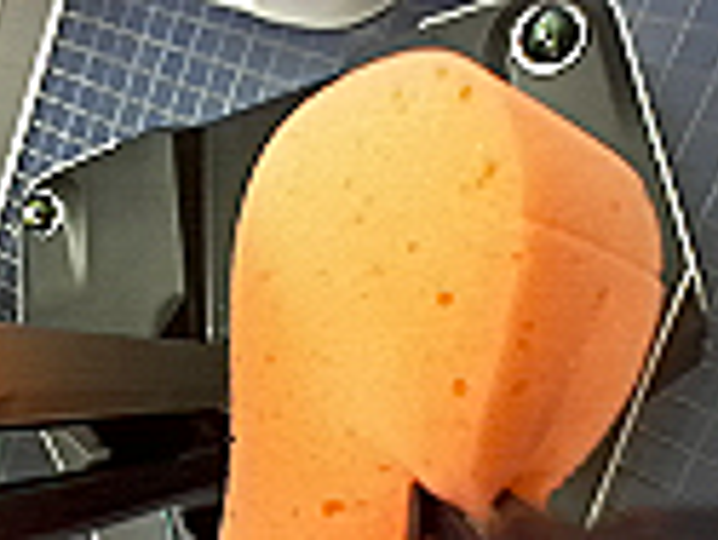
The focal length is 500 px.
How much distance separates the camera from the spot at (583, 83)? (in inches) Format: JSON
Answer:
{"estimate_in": 15.1}
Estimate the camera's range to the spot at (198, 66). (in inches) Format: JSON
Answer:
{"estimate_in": 32.5}
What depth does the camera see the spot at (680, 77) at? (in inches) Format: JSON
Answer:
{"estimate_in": 22.8}
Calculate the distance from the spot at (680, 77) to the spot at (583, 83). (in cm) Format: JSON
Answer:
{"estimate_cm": 29.3}
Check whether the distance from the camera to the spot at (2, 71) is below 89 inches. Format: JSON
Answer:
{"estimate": true}
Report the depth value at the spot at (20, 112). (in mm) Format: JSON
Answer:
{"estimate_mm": 977}
